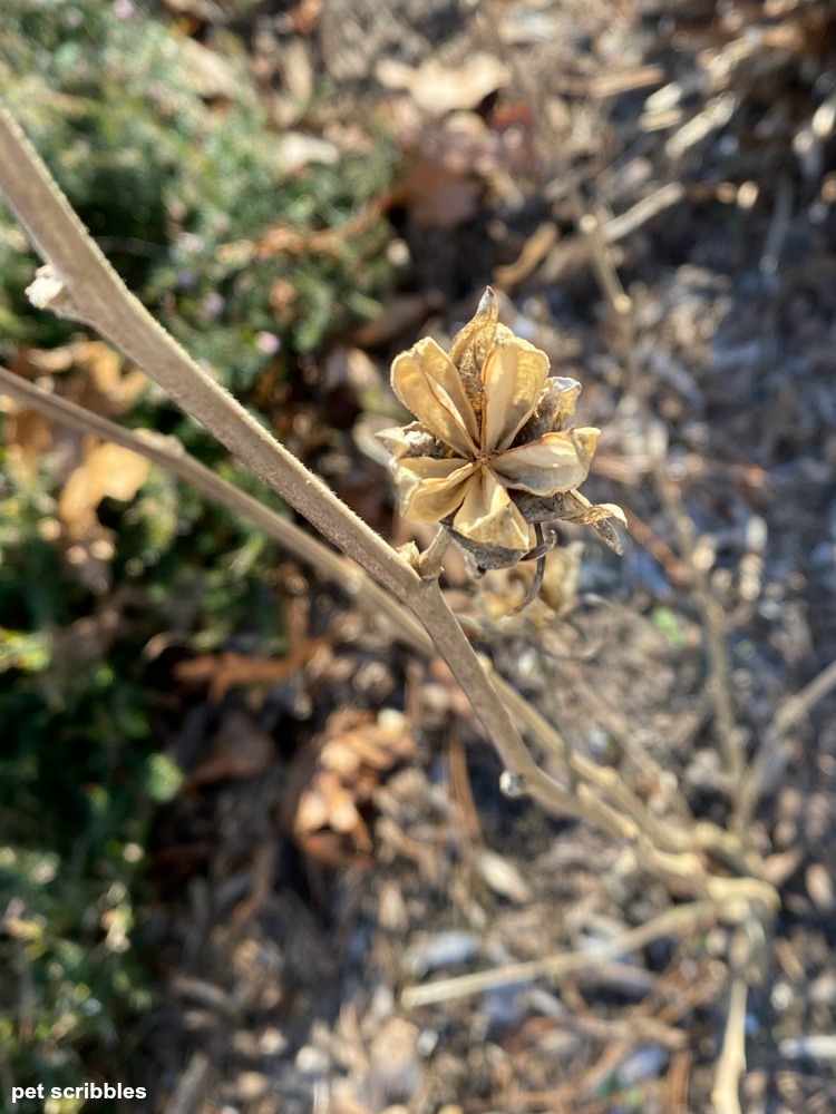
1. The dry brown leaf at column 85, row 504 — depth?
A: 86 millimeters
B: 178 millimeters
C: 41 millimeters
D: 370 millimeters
D: 370 millimeters
